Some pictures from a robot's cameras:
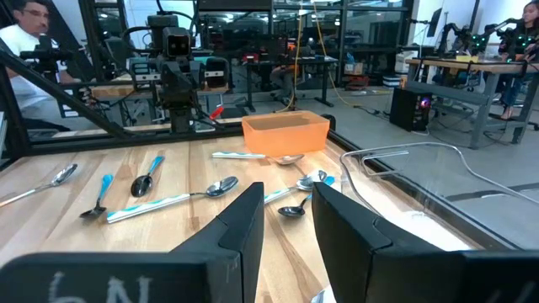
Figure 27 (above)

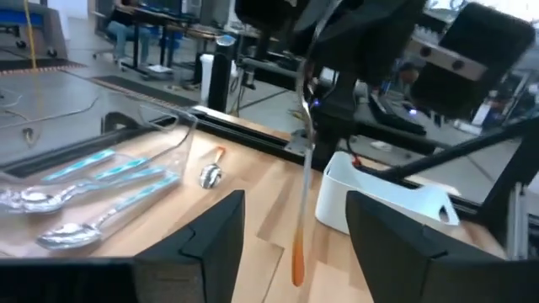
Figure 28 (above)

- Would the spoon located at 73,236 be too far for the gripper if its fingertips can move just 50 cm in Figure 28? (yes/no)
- no
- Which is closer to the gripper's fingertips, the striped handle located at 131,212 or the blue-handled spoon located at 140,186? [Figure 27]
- the striped handle
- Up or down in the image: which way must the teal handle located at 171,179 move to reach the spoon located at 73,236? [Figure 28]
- down
